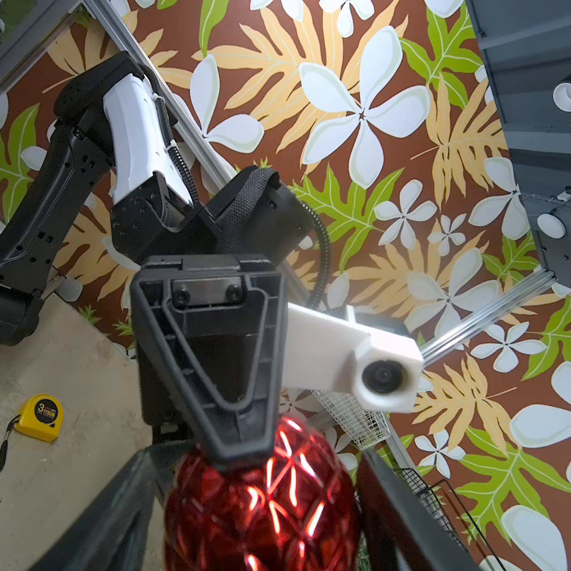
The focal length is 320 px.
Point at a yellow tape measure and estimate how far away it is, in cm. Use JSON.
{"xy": [43, 411], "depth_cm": 46.4}
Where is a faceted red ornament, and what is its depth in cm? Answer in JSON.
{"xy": [274, 516], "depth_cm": 7.4}
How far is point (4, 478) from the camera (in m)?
0.399
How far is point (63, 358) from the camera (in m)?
0.580
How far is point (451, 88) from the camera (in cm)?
62.3
